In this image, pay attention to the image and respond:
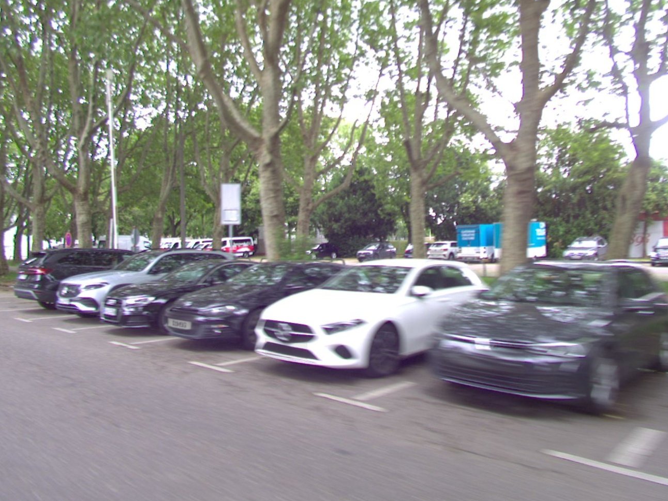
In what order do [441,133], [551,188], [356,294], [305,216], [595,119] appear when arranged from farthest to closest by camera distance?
[551,188] → [305,216] → [441,133] → [595,119] → [356,294]

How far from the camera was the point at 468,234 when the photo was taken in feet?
114

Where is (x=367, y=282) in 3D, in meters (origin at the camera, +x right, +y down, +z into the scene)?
(0.57, 0.52, 8.55)

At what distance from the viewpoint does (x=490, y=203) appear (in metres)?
38.7

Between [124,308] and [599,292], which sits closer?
[599,292]

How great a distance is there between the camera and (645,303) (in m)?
5.18

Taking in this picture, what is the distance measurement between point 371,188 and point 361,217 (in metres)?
4.54

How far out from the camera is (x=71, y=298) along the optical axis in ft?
37.7

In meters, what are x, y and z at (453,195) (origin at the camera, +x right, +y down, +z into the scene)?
(9.36, -4.13, 39.68)

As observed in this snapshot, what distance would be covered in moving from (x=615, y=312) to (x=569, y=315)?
2.49ft

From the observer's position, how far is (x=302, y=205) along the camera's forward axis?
2466 centimetres

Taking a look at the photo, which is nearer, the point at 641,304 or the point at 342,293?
the point at 641,304

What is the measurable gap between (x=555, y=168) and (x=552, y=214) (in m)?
3.15

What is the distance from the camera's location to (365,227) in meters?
48.9

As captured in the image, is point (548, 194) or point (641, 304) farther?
point (548, 194)

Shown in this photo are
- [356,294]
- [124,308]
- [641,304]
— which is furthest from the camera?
[124,308]

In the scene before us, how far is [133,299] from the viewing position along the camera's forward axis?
9.56 m

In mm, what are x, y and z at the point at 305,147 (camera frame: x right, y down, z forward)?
(-1540, -5520, 28406)

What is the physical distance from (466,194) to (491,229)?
4.11m

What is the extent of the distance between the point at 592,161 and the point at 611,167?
1397 cm

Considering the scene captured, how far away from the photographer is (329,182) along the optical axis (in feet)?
184

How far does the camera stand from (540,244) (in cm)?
3491

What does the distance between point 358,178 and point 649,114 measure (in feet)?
111
